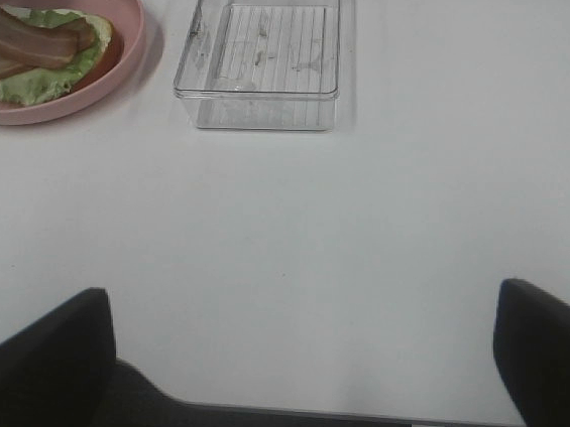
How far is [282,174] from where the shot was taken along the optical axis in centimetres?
40.4

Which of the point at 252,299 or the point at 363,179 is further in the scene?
the point at 363,179

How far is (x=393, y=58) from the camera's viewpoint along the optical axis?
0.464 metres

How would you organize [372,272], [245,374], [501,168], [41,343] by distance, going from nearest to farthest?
[41,343] → [245,374] → [372,272] → [501,168]

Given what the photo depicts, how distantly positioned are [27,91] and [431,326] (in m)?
0.379

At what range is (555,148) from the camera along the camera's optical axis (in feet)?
1.304

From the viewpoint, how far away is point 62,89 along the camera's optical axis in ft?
1.450

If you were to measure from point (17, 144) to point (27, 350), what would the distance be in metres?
0.407

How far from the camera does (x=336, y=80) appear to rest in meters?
0.398

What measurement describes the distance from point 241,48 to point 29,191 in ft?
0.753

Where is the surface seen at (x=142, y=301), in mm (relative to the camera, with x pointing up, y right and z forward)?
(-61, -98, 357)

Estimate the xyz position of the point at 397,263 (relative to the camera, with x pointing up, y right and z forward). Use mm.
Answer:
(-35, 80, 356)

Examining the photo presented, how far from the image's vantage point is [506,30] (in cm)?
47.3

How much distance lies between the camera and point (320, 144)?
41.8cm

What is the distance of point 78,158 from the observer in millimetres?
428

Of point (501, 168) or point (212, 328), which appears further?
point (501, 168)

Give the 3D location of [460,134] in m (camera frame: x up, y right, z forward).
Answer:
(0.066, 0.146, 0.412)

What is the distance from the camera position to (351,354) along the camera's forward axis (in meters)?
0.327

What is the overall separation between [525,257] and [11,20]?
0.461 metres

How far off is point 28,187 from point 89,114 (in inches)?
3.31

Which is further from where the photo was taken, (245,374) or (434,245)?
(434,245)

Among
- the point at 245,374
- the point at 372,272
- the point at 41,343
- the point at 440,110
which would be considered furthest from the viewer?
the point at 440,110

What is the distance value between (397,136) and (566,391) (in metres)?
0.338
